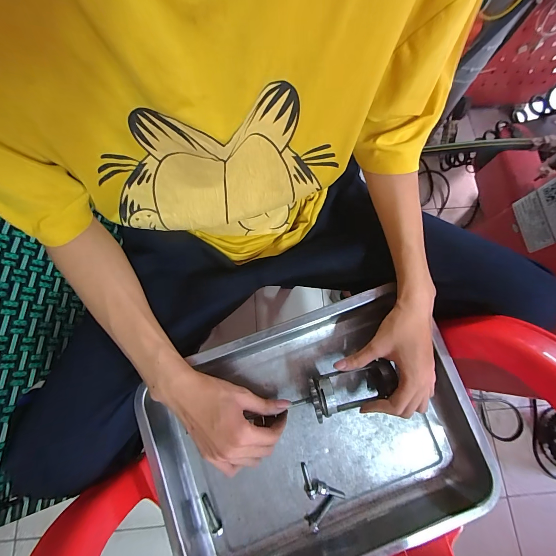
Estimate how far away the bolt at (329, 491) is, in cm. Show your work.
Opposite edges: (317, 486), (345, 496)
Physical size ~ 3.9 cm
Size in pixels = sqrt((345 - 317)**2 + (496 - 486)**2) = 30 px
Focal length ~ 280 px
Distance from the camera = focal length * physical size / size in pixels = 280 * 3.9 / 30 = 36.4 cm
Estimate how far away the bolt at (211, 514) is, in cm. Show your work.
Opposite edges: (205, 493), (218, 536)
Physical size ~ 5.7 cm
Size in pixels = sqrt((218 - 205)**2 + (536 - 493)**2) = 45 px
Distance from the camera = focal length * physical size / size in pixels = 280 * 5.7 / 45 = 35.5 cm
